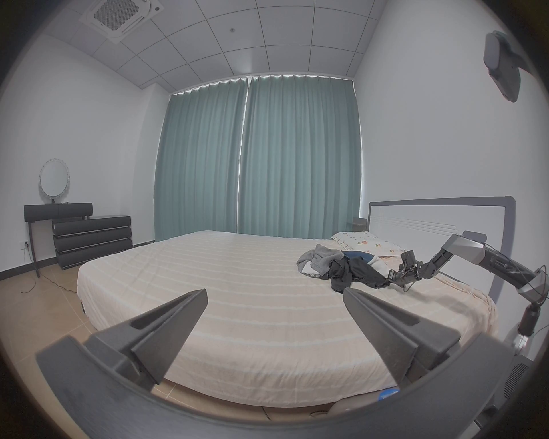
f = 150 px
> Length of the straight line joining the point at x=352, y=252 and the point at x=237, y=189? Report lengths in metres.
1.655
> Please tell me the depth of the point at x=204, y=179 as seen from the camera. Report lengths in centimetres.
205.3
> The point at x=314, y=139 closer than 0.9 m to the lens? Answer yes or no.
no
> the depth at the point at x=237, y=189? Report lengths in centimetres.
200.6
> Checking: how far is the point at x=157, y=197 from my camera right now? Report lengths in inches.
85.6
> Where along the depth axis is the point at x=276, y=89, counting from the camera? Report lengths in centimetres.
182.3
